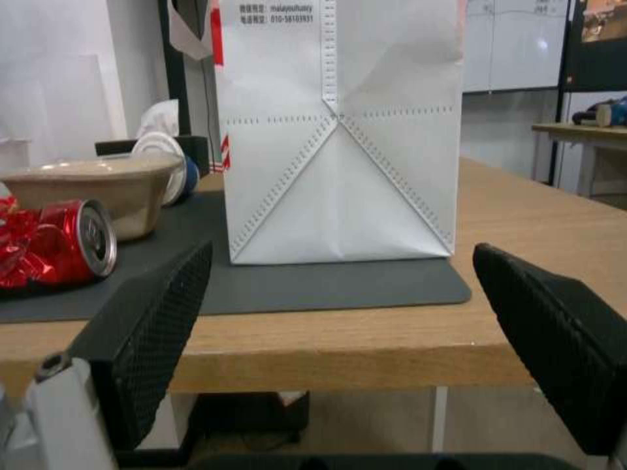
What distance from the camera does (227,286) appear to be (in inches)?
9.56

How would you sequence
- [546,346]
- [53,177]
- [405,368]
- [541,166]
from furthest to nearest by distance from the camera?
1. [541,166]
2. [53,177]
3. [405,368]
4. [546,346]

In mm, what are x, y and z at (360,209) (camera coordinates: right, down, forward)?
(37, -18, 263)

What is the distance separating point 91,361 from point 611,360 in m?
0.11

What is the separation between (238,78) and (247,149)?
0.136 feet

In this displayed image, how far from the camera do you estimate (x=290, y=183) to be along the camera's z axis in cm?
26.2

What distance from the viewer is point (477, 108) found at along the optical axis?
9.069ft

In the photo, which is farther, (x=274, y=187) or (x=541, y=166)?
(x=541, y=166)

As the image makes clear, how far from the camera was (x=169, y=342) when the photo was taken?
8.3 cm

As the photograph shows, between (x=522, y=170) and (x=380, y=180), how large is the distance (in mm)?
3189

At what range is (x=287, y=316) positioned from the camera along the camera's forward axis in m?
0.20

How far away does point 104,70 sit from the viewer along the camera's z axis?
757mm

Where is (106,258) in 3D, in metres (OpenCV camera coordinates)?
(-0.185, 0.013, 0.277)

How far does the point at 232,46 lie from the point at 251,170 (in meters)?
0.07

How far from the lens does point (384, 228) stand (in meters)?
0.26

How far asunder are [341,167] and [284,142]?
0.05 m

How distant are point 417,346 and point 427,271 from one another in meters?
0.08

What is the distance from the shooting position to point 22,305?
0.24 metres

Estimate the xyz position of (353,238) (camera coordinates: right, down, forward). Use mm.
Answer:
(31, 0, 267)

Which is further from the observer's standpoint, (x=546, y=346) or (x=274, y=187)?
(x=274, y=187)

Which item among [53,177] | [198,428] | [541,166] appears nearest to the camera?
[53,177]

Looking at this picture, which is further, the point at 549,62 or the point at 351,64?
the point at 549,62

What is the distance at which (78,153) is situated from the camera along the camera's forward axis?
0.79m
